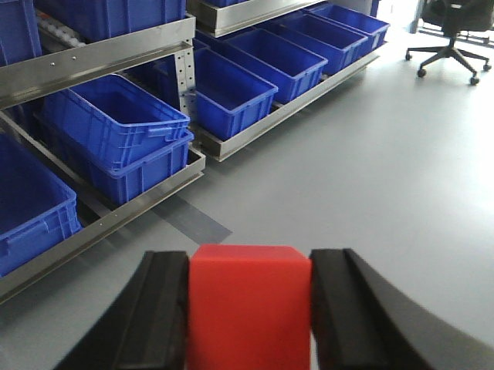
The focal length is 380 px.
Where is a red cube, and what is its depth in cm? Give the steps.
Position in the image: (249, 290)
Edge pixels: (190, 307), (310, 308)
Span in pixels = √((310 − 190)² + (308 − 307)²) = 120 px
Actual span ≈ 3.2 cm
Distance from the camera = focal length × actual span ÷ span in pixels = 380 × 3.2 ÷ 120 = 10.1 cm
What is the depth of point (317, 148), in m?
2.03
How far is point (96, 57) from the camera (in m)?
1.04
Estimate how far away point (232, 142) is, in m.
1.69
